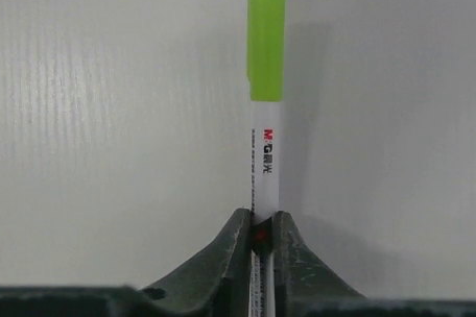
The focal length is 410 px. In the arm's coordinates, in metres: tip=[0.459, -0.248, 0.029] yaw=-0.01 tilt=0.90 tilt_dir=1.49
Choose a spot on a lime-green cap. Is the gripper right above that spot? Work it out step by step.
Lime-green cap: at (267, 32)
Going straight down, the gripper lands at: (286, 223)
Offset right in the image ~ -0.008 m
Offset up in the image ~ 0.065 m
Image right, in the arm's axes = (cos(yaw), sin(yaw)) = (cos(-0.01), sin(-0.01)) = (1.000, -0.010)
Image up, in the arm's axes = (-sin(yaw), cos(yaw)) = (0.010, 1.000)
Move = offset right * image right + offset up * image up = -0.008 * (1.000, -0.010) + 0.065 * (0.010, 1.000) = (-0.007, 0.065) m
Target = tip + move = (0.459, -0.248) + (-0.007, 0.065) = (0.452, -0.183) m
Distance to move = sqrt((-0.007)**2 + 0.065**2) = 0.065 m
Lined up (within 0.02 m)? 0.065 >= 0.02, so no
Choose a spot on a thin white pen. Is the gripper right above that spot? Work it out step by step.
Thin white pen: at (266, 148)
Going straight down, the gripper lands at: (286, 223)
Offset right in the image ~ -0.007 m
Offset up in the image ~ 0.027 m
Image right, in the arm's axes = (cos(yaw), sin(yaw)) = (cos(-0.01), sin(-0.01)) = (1.000, -0.010)
Image up, in the arm's axes = (-sin(yaw), cos(yaw)) = (0.010, 1.000)
Move = offset right * image right + offset up * image up = -0.007 * (1.000, -0.010) + 0.027 * (0.010, 1.000) = (-0.007, 0.027) m
Target = tip + move = (0.459, -0.248) + (-0.007, 0.027) = (0.452, -0.221) m
Distance to move = sqrt((-0.007)**2 + 0.027**2) = 0.028 m
Lined up (within 0.02 m)? 0.028 >= 0.02, so no
